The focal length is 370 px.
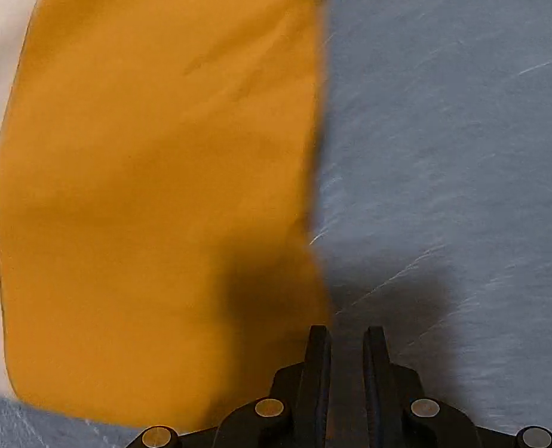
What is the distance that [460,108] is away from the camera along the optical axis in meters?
0.174

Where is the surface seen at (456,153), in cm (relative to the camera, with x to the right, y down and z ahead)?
(9.0, -3.7, 16.9)

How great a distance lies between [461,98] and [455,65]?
23 millimetres

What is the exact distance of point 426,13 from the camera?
18.5 centimetres

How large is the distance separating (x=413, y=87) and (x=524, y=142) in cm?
7.1

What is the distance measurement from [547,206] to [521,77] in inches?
3.28

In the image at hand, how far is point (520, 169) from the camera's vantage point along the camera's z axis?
166 mm

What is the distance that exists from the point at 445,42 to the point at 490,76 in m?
0.034

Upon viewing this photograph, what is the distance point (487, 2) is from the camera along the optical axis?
190 mm

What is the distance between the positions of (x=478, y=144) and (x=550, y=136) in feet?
0.180

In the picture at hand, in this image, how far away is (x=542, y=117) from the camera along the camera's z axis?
0.171 metres

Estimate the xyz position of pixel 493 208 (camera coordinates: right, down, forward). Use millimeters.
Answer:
(109, -9, 164)

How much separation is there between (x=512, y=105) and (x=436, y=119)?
54 mm

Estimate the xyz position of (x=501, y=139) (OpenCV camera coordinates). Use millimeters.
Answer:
(120, -48, 170)

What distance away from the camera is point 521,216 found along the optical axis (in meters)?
0.162

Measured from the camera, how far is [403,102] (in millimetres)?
174

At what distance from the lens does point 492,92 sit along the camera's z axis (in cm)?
17.5

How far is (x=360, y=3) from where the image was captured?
0.184 m
